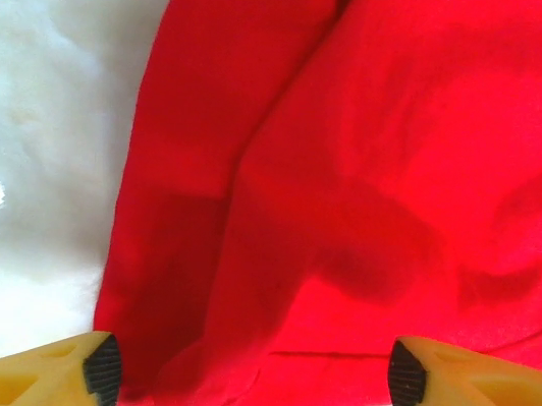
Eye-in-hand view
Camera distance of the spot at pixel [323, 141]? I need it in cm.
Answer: 10.3 centimeters.
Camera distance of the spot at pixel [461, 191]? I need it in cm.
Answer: 12.4 centimeters.
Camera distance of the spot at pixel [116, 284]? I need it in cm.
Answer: 10.8 centimeters.
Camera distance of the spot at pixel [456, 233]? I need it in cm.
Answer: 12.9 centimeters.
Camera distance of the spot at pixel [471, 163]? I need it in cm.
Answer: 12.1 centimeters.
